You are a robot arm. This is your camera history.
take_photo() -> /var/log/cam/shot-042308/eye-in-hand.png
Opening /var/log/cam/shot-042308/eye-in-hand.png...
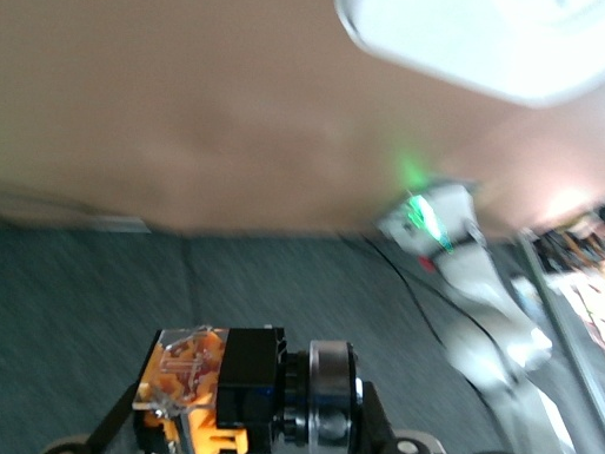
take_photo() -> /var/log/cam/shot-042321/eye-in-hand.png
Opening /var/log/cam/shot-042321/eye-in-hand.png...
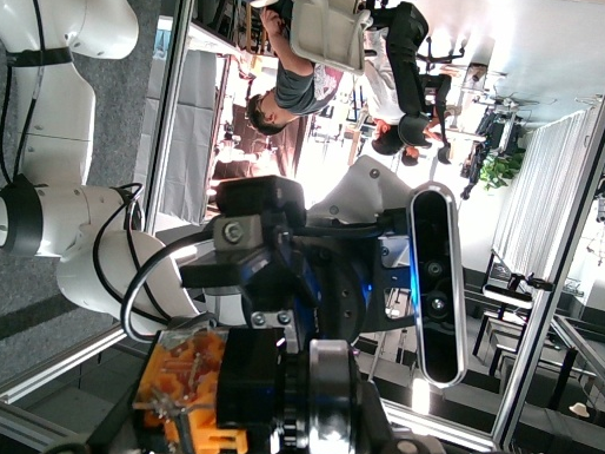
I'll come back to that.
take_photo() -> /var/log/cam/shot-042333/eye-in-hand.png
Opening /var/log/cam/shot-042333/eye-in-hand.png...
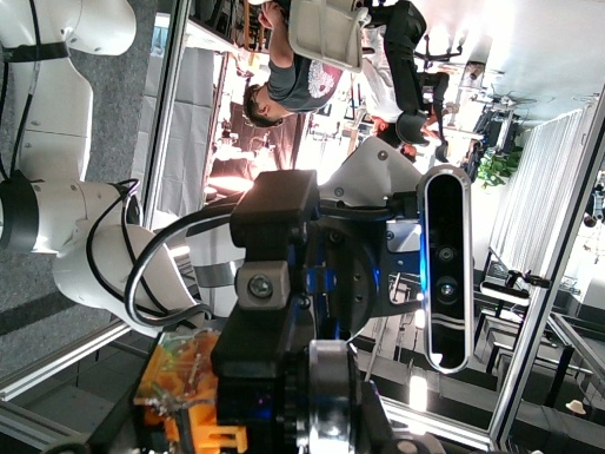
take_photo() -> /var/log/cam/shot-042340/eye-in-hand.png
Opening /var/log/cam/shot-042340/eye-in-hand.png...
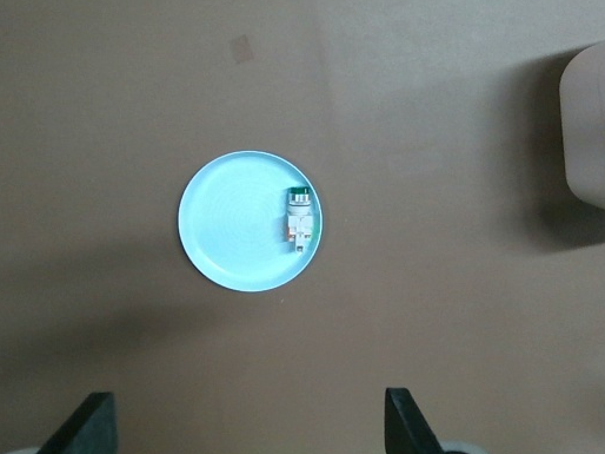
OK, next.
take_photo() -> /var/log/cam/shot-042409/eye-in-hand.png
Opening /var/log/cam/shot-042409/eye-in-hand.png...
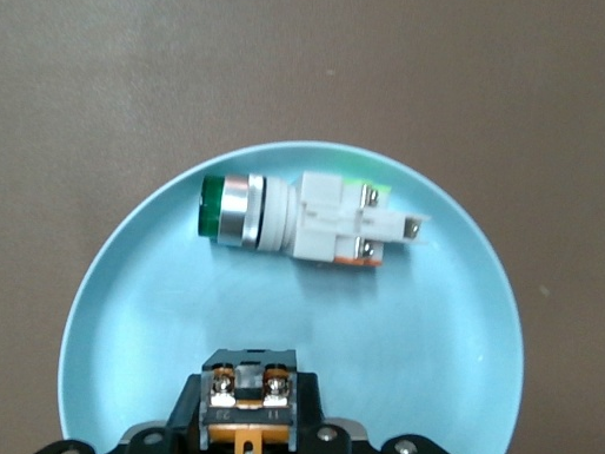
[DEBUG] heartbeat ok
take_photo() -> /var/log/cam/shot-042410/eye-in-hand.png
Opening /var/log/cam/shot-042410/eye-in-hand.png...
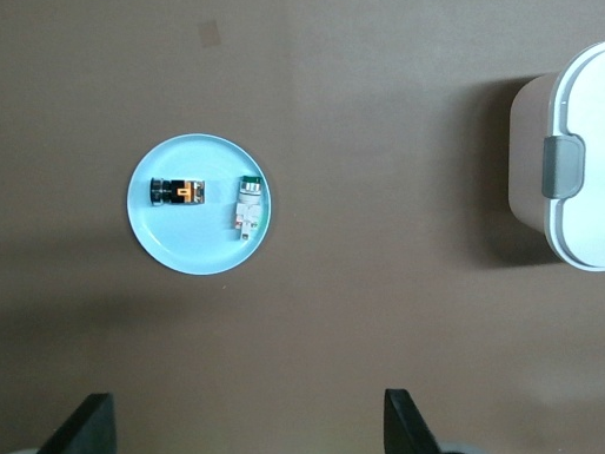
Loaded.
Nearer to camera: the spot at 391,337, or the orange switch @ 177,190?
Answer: The orange switch @ 177,190
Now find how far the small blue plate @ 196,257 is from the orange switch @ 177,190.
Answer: 102 mm
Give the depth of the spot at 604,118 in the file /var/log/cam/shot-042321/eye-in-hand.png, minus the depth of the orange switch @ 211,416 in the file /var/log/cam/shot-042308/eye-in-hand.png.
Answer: 1025 mm
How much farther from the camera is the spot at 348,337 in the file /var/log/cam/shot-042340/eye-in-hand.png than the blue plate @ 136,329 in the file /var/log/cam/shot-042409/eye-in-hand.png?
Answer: 462 mm
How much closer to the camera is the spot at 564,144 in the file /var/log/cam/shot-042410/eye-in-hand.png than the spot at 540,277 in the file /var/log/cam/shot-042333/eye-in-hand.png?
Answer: 729 mm
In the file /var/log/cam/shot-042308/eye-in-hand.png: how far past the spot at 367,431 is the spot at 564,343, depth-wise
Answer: 1412 mm
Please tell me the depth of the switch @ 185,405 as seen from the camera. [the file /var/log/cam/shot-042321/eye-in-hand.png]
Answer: 127 mm
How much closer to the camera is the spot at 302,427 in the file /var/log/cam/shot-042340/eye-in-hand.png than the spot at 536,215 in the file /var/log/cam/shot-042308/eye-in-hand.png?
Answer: 781 mm
